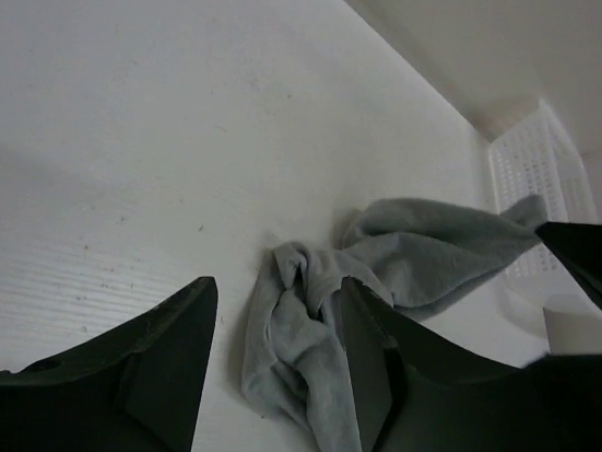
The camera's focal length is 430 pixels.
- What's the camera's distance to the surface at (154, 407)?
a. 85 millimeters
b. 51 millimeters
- a
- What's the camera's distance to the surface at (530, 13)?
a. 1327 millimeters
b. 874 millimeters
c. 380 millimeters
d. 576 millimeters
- d
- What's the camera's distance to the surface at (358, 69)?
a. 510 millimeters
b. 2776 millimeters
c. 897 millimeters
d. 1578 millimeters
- a
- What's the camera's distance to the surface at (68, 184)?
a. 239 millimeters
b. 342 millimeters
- a
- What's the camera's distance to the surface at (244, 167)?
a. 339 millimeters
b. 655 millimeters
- a
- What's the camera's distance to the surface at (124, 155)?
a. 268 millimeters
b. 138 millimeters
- a
